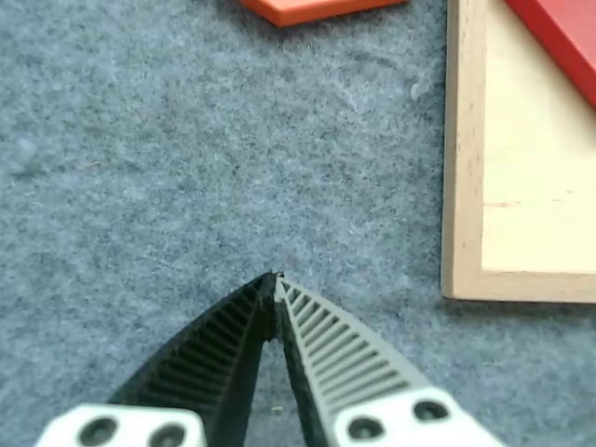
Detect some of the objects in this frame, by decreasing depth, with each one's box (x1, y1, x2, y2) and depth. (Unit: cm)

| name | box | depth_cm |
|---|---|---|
| wooden tray | [442, 0, 596, 302] | 13.7 |
| red block | [506, 0, 596, 108] | 13.2 |

